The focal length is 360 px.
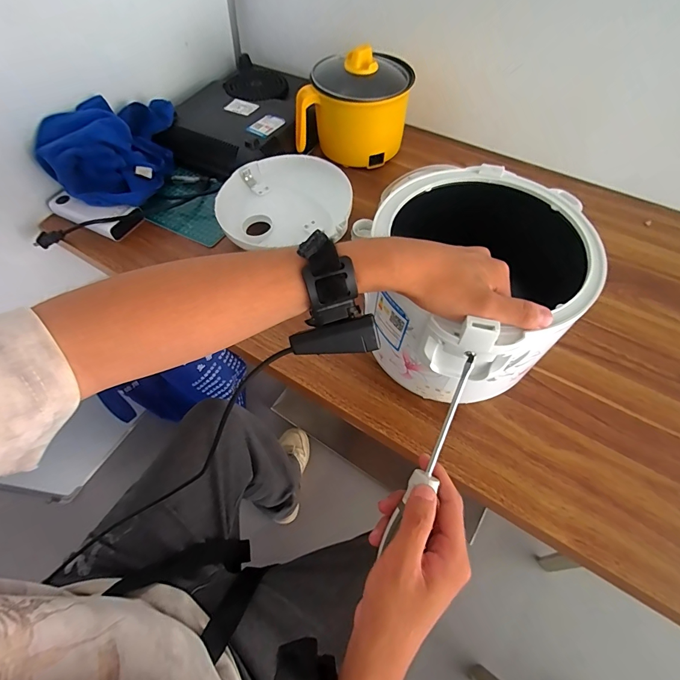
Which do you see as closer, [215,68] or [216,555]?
[216,555]

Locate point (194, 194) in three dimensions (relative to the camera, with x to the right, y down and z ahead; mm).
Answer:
(-249, -248, 618)

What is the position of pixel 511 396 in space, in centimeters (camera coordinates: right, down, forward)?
(20.6, 6.8, 43.7)

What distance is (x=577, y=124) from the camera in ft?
2.073

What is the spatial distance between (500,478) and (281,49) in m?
1.143

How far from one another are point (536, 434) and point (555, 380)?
82 mm

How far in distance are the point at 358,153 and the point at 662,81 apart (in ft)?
1.550

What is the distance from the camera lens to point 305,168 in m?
0.608

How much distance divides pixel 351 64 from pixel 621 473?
676 mm

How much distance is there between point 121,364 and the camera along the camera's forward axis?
239 mm

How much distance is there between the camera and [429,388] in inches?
15.10

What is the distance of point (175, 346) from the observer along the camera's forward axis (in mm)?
245

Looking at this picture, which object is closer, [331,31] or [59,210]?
[59,210]

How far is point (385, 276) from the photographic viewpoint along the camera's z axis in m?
0.255

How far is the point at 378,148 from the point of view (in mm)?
634

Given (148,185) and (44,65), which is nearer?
(148,185)

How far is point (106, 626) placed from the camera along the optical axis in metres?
0.280

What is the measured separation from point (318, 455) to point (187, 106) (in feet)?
3.049

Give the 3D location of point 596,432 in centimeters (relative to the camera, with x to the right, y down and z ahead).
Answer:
(29.6, 10.8, 41.9)

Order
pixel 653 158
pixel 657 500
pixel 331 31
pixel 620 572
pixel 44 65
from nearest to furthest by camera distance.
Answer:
pixel 620 572 → pixel 657 500 → pixel 653 158 → pixel 44 65 → pixel 331 31

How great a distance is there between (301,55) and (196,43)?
0.884 ft

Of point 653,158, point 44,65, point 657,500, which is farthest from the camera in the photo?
point 44,65

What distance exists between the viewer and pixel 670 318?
50.1 centimetres
